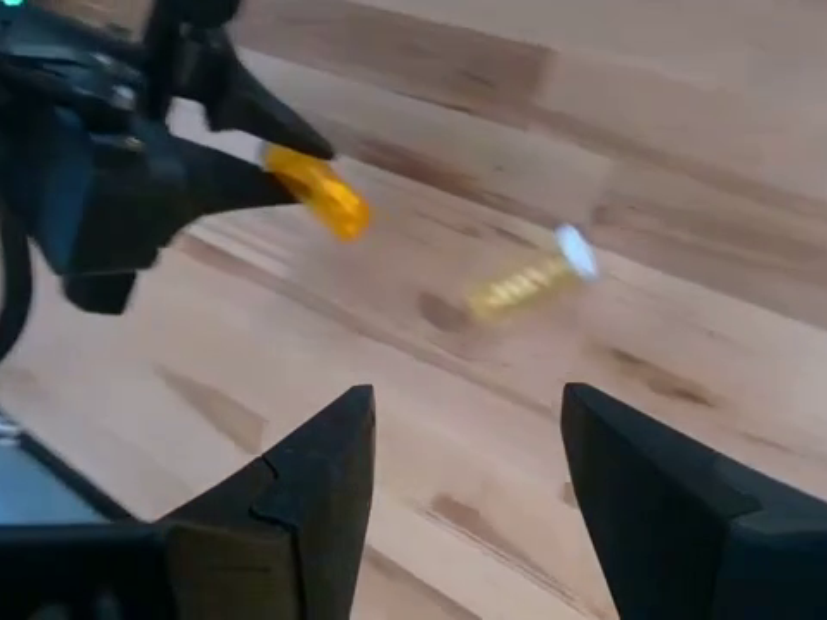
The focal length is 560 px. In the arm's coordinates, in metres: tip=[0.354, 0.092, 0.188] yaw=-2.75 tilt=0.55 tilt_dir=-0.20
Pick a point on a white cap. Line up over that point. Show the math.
White cap: pixel (576, 248)
Spot straight below the gripper: (622, 325)
Gap right in the picture ~ -0.022 m
Gap up in the picture ~ 0.038 m
Picture right, in the arm's axes = (cos(yaw), sin(yaw)) = (cos(-2.75), sin(-2.75)) = (-0.924, -0.382)
Picture up, in the arm's axes = (-sin(yaw), cos(yaw)) = (0.382, -0.924)
Move = gap right * picture right + gap up * picture up = -0.022 * (-0.924, -0.382) + 0.038 * (0.382, -0.924) = (0.035, -0.027) m
Goal = tip + move = (0.354, 0.092) + (0.035, -0.027) = (0.389, 0.065) m
Length of the move = sqrt(0.035**2 + (-0.027)**2) = 0.044 m
Lined up before moving (within 0.02 m)? 0.044 >= 0.02, so no
